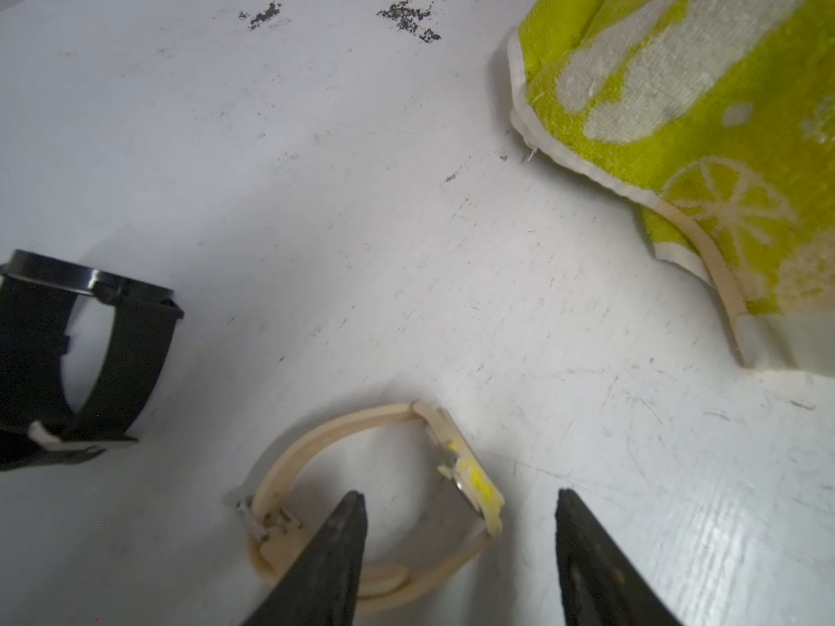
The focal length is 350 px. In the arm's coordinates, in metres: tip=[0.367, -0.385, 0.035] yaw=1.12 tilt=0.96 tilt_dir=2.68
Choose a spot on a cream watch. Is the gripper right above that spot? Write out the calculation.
Cream watch: at (461, 471)
Where the gripper would land: (458, 504)
Gap right in the image ≈ 0.001 m
Gap up in the image ≈ 0.007 m
Image right, in the arm's axes = (cos(yaw), sin(yaw)) = (cos(1.12), sin(1.12)) = (0.436, 0.900)
Image up, in the arm's axes = (-sin(yaw), cos(yaw)) = (-0.900, 0.436)
Move = gap right * image right + gap up * image up = 0.001 * (0.436, 0.900) + 0.007 * (-0.900, 0.436) = (-0.006, 0.004) m
Goal = tip + move = (0.367, -0.385) + (-0.006, 0.004) = (0.361, -0.381) m
Distance to move = sqrt((-0.006)^2 + 0.004^2) = 0.007 m
Lined up (within 0.02 m)? 0.007 < 0.02, so yes
